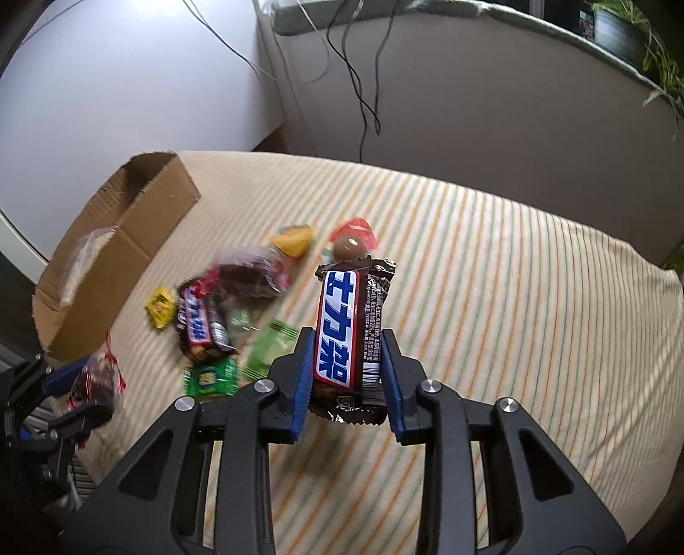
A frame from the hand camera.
**Question:** To grasp the yellow wedge at 293,240, what opening width is needed? Reply in plain English.
**Answer:** Probably around 3.0 centimetres.

**Question:** Tell me the distance from the viewpoint to the yellow wedge at 293,240. Reply in plain English.
**Answer:** I'd estimate 18.2 centimetres.

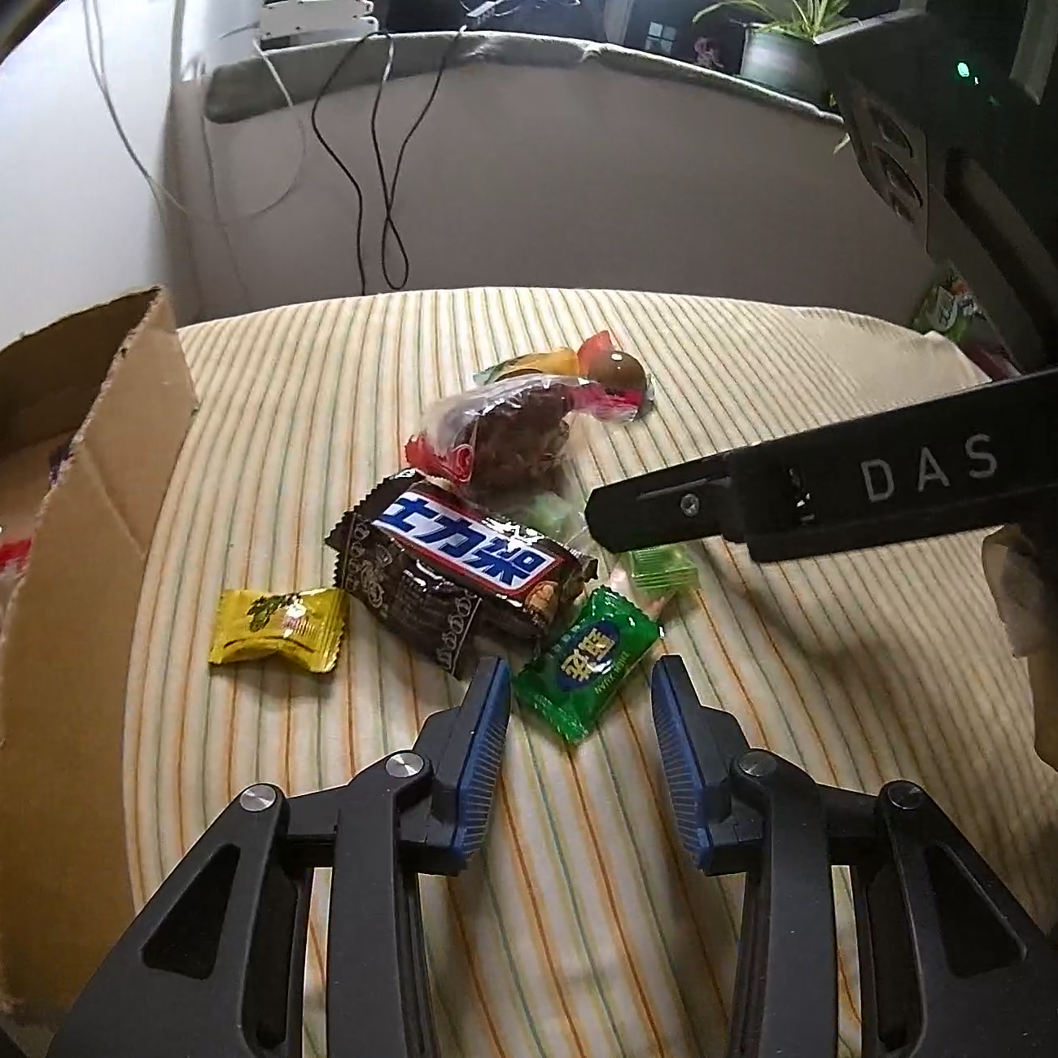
**Question:** To grasp the dark green candy packet at 588,664, what opening width is needed? Reply in plain English.
**Answer:** Probably around 2.2 centimetres.

**Question:** Tell me the distance from the viewpoint to the striped bench at 754,391. Reply in plain English.
**Answer:** I'd estimate 25.0 centimetres.

